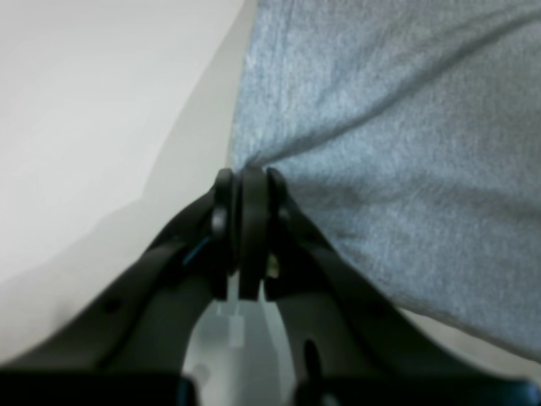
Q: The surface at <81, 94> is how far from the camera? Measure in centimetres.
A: Around 12.9 cm
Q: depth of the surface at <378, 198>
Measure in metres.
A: Around 0.170 m
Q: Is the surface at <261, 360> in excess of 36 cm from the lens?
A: No
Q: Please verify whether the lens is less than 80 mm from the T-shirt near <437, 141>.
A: No
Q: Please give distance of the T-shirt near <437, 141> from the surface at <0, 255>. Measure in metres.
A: Around 0.226 m
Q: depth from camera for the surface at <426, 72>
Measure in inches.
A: Around 7.3 in
